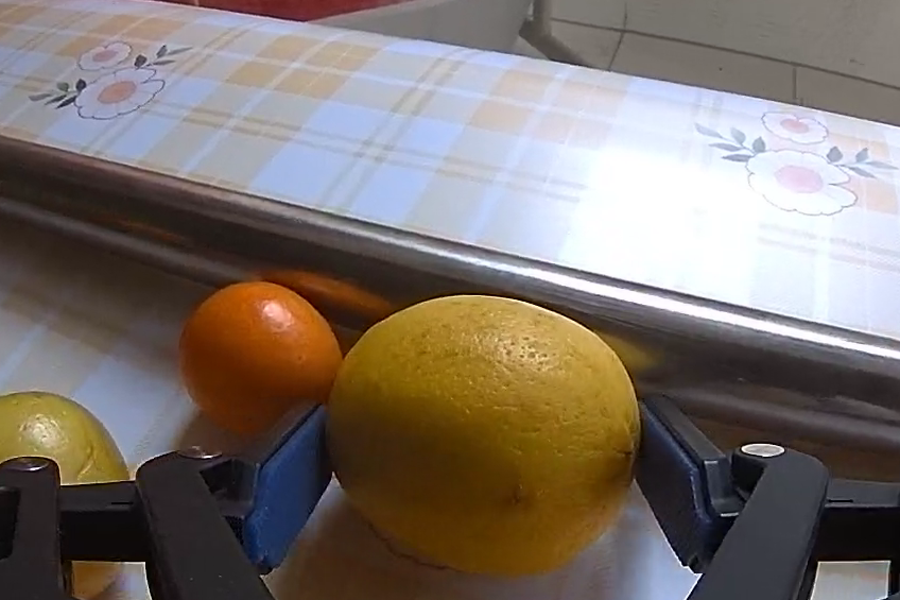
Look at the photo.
the yellow-green fruit at (480,423), width 2.0 in
I'd like to know the distance between the small orange at (256,350) and the yellow-green fruit at (480,423). 2.7 in
Which is further into the scene, the small orange at (256,350) or the yellow-green fruit at (480,423)? the small orange
